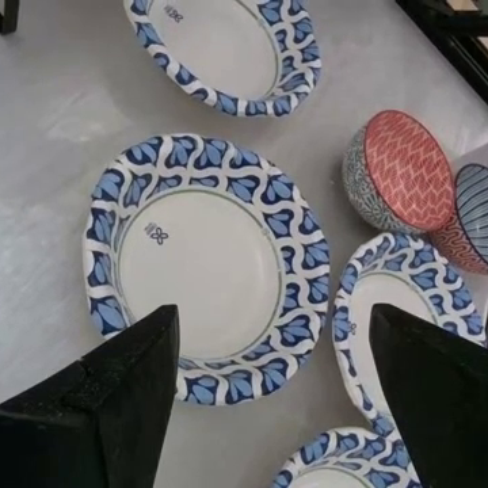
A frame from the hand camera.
In the wrist camera image, what side-to-side and up-down translation aligns the tool tip with the blue-and-white bowl at (241, 41)?
left: 6 mm, up: 99 mm
Would the blue-and-white bowl at (241, 41) remain out ahead of the end effector after it moves 200 mm forward? Reply YES or NO.
YES
